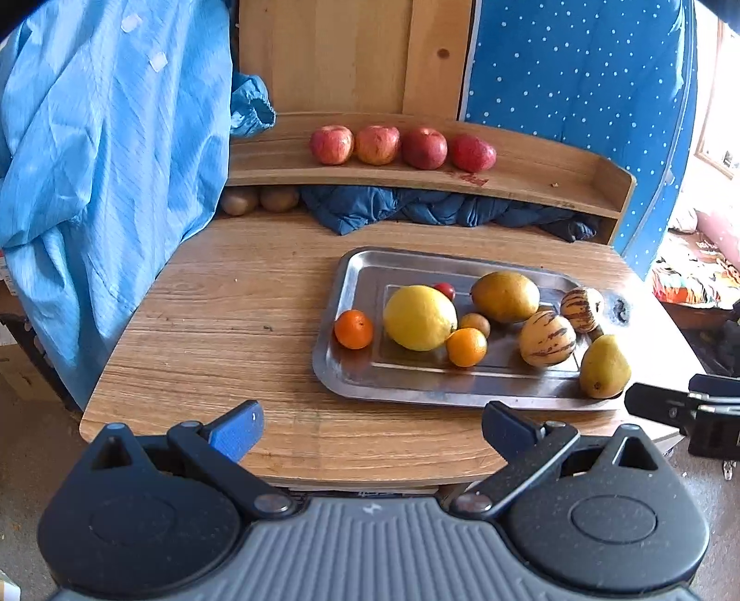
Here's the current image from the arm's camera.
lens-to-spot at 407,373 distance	0.288 m.
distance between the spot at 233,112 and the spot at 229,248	0.214 m.
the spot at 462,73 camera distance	0.419 m.
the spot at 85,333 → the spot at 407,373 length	0.364 m.
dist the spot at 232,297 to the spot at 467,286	0.260 m.
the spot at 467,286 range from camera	0.379 m.
